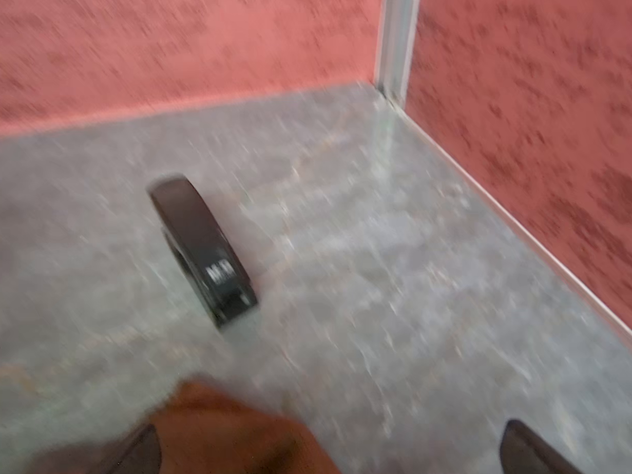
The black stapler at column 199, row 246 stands 4.6 cm high.
